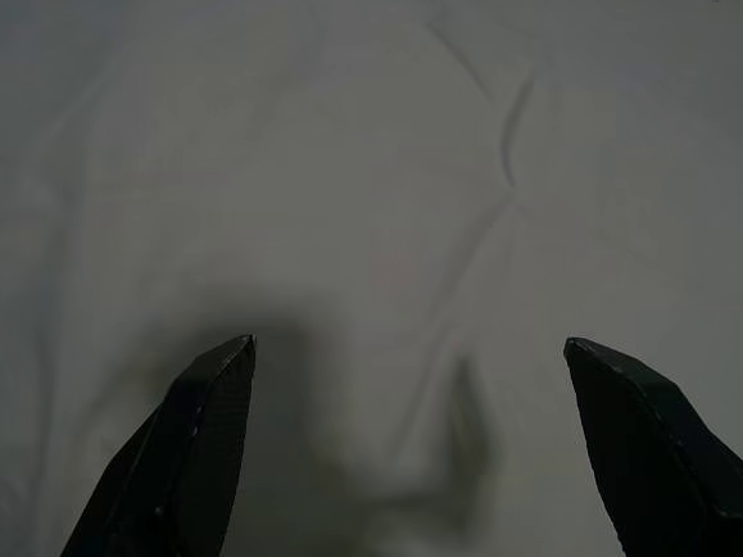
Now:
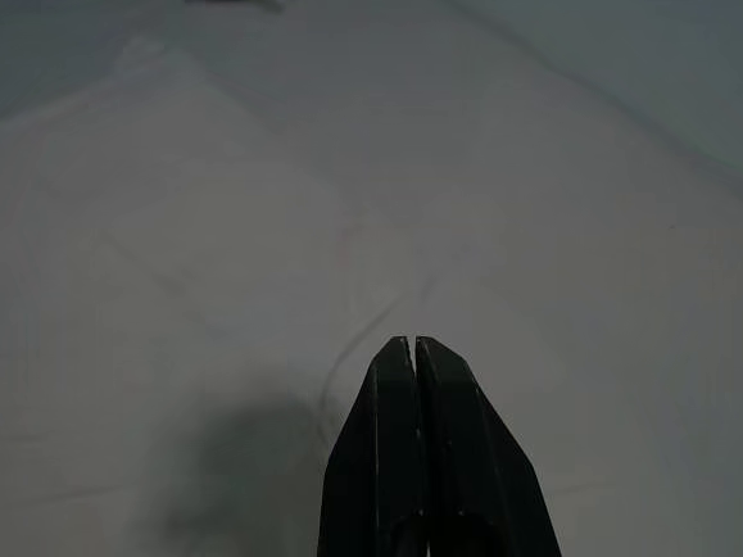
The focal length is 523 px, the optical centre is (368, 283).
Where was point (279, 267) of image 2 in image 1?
[381, 4]
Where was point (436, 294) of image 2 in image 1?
[553, 11]
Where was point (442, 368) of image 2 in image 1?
on the gripper
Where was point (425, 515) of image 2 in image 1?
on the gripper
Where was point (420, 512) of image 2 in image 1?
on the gripper
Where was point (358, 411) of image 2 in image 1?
on the gripper
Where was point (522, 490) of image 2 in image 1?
on the gripper
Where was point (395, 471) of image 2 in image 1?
on the gripper
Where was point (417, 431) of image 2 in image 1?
on the gripper
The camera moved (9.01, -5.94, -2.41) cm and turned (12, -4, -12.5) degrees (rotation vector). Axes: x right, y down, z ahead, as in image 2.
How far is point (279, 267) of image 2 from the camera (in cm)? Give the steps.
Same point in image 1: (381, 4)
Lens distortion: small
Corrected for the turn = (381, 4) rotated by (-12, 4, 12.5) degrees = (459, 142)
Disparity in x = 459 - 279 = 180 px
Pixels from centre = 459 - 368 = 91 px
Depth = (focal length · move right - pixels from centre · move ahead) / disparity = (523 · 9.01 - 91 · (-2.41)) / 180 = (4712.23 - (-219.31)) / 180 = 4931.54 / 180 = 27.4 cm
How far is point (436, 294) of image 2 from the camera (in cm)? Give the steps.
Same point in image 1: (553, 11)
Lens distortion: small
Corrected for the turn = (553, 11) rotated by (-12, 4, 12.5) degrees = (621, 178)
Disparity in x = 621 - 436 = 185 px
Pixels from centre = 621 - 368 = 253 px
Depth = (focal length · move right - pixels from centre · move ahead) / disparity = (523 · 9.01 - 253 · (-2.41)) / 185 = (4712.23 - (-609.73)) / 185 = 5321.96 / 185 = 28.8 cm
